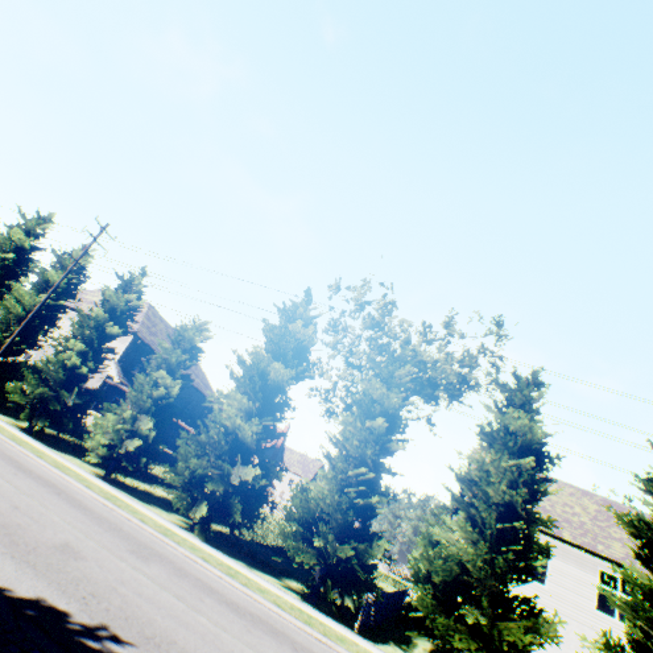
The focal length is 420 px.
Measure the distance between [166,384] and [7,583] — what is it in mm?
15739

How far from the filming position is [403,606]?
21358 millimetres

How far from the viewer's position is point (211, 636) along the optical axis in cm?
813

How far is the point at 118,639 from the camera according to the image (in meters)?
6.12

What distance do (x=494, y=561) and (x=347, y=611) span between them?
630 cm

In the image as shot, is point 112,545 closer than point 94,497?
Yes

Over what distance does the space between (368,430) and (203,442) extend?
774 cm

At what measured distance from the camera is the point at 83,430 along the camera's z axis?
27.6 metres

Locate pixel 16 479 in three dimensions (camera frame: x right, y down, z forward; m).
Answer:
(-8.59, 4.22, 11.53)

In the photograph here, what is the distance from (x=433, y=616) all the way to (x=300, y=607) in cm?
463

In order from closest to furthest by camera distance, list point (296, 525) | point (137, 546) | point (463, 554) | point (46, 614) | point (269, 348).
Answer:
point (46, 614) → point (137, 546) → point (463, 554) → point (296, 525) → point (269, 348)

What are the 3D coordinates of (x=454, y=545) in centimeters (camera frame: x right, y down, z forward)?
(473, 815, 1699)

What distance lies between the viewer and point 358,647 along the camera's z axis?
13.2 meters

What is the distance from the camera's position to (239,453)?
1944 centimetres

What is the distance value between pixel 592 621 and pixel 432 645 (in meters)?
11.3

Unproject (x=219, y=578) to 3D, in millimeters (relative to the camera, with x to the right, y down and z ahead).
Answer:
(-3214, 7425, 13020)

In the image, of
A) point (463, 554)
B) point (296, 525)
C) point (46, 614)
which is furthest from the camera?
point (296, 525)

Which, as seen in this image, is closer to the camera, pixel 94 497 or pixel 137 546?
pixel 137 546

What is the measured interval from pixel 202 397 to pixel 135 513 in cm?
2954

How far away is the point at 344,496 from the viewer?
673 inches

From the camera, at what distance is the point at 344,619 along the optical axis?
17.2 meters

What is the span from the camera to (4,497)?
9441 mm

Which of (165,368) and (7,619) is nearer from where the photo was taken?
(7,619)
